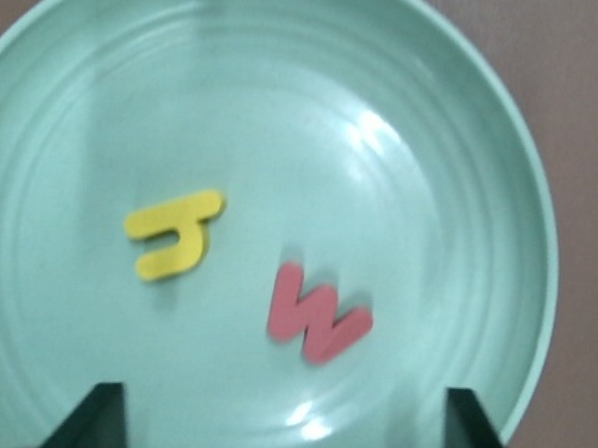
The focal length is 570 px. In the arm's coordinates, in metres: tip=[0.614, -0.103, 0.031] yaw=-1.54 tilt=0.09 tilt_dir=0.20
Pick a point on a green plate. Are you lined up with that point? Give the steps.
Green plate: at (273, 76)
Going straight down, the gripper lands at: (293, 383)
Error right in the image ≈ -0.005 m
Error up in the image ≈ 0.105 m
Image right, in the arm's axes = (cos(yaw), sin(yaw)) = (cos(-1.54), sin(-1.54)) = (0.031, -1.000)
Image up, in the arm's axes = (-sin(yaw), cos(yaw)) = (1.000, 0.031)
Move = error right × image right + error up × image up = -0.005 × (0.031, -1.000) + 0.105 × (1.000, 0.031) = (0.105, 0.008) m
New position = tip + move = (0.614, -0.103) + (0.105, 0.008) = (0.719, -0.095) m
Length of the move = √(0.105² + 0.008²) = 0.105 m
Lined up (within 0.02 m)? 0.105 ≥ 0.02, so no
